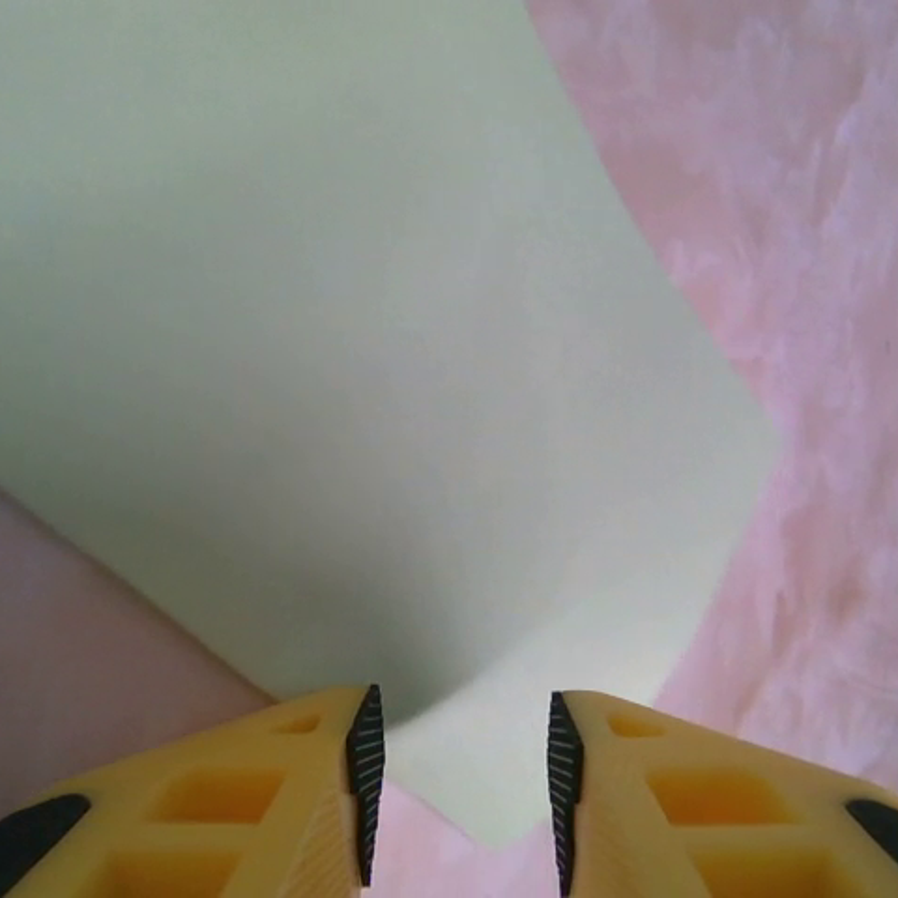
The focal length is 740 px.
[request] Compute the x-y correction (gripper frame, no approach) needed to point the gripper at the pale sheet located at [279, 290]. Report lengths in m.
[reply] It's 0.023 meters left and 0.051 meters up in the gripper's frame.
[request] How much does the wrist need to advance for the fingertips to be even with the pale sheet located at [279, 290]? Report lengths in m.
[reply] The pale sheet located at [279, 290]: 0.019 meters.
